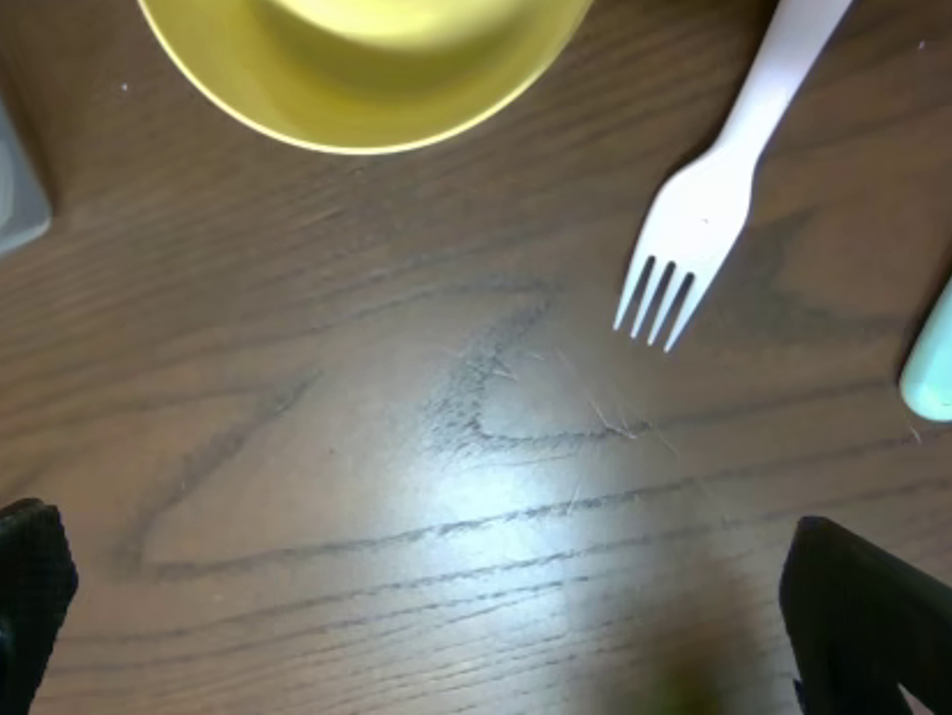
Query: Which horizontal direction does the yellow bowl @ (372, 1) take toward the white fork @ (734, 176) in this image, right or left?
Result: Right.
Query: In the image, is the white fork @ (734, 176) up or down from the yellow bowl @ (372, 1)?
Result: Down.
